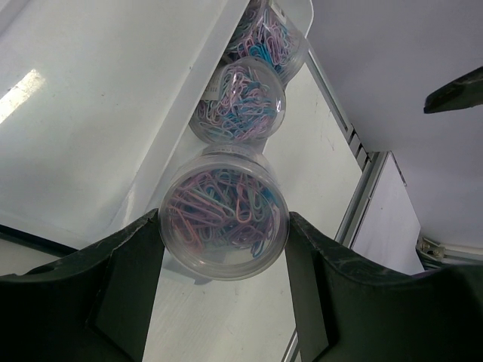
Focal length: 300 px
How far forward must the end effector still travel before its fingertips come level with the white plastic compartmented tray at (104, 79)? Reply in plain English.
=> To be level with the white plastic compartmented tray at (104, 79), the gripper must still advance 8.8 cm.
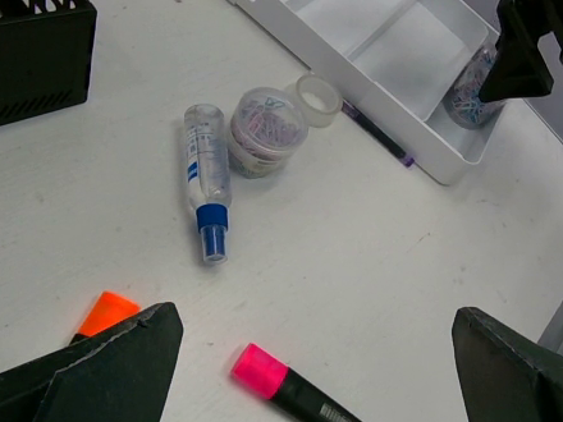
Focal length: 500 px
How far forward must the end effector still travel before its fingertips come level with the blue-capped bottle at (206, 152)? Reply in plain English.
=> To be level with the blue-capped bottle at (206, 152), the gripper must still advance 22.0 cm.
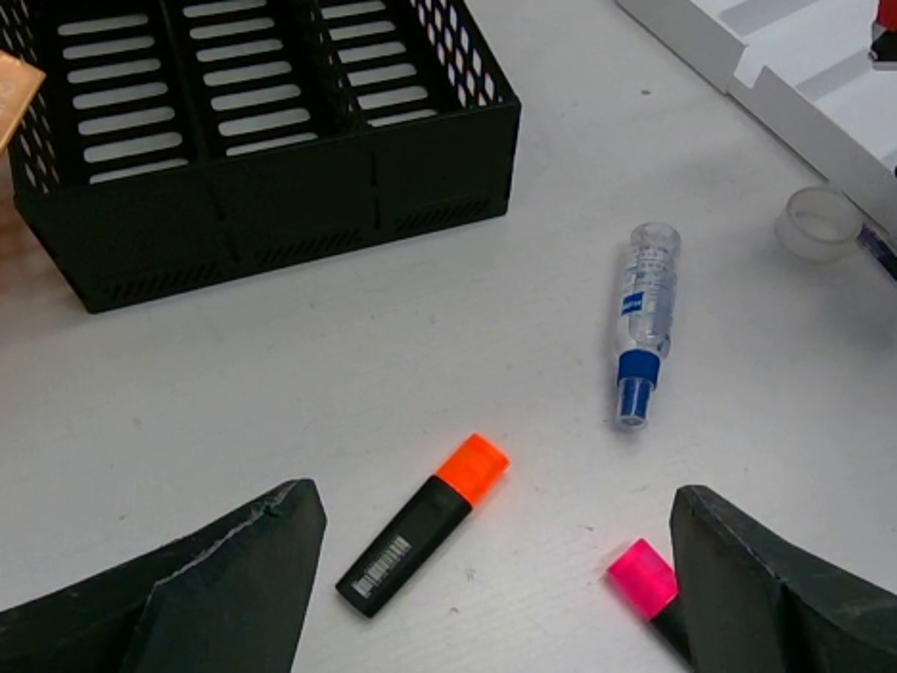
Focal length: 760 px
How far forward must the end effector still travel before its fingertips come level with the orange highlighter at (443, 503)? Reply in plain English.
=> To be level with the orange highlighter at (443, 503), the gripper must still advance 12.0 cm.
